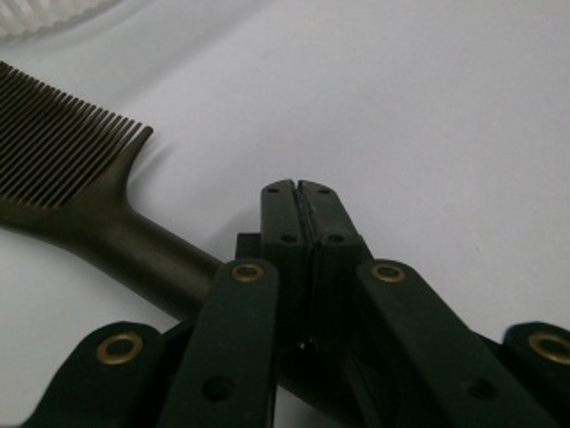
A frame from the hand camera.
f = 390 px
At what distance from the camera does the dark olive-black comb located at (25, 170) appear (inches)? 4.1 in.
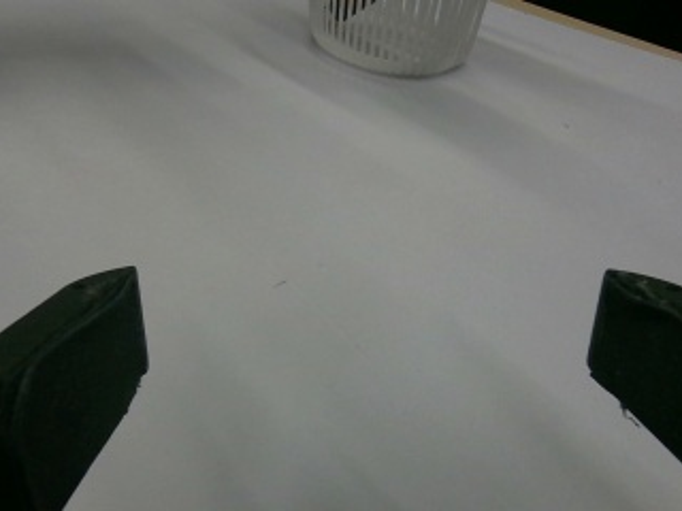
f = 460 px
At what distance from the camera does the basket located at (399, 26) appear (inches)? 11.7 in.
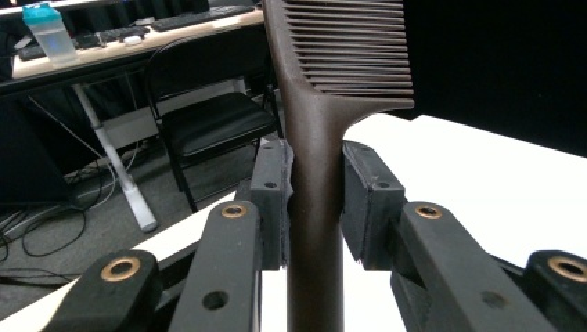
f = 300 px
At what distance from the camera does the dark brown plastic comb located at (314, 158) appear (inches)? 3.9 in.
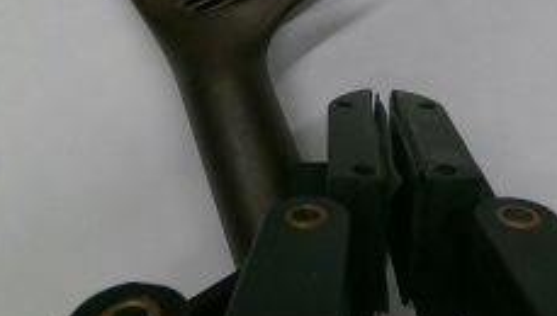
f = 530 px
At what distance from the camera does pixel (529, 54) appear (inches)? 4.3 in.
